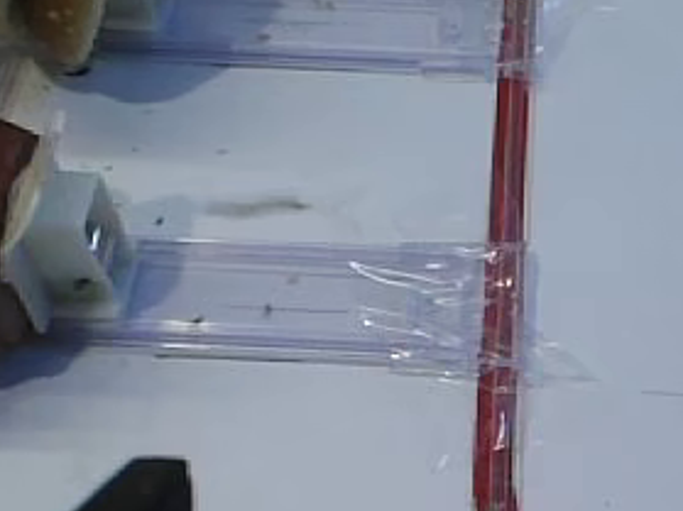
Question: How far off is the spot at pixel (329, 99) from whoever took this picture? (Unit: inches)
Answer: Looks like 15.1 in.

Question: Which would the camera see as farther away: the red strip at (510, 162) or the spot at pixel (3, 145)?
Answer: The red strip at (510, 162) sits farther back.

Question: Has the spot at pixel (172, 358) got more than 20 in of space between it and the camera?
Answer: no

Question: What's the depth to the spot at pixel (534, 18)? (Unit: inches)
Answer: About 15.6 in.

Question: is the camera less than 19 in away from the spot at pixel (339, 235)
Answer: yes

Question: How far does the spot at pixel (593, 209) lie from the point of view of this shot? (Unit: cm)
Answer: Somewhere near 34.9 cm.

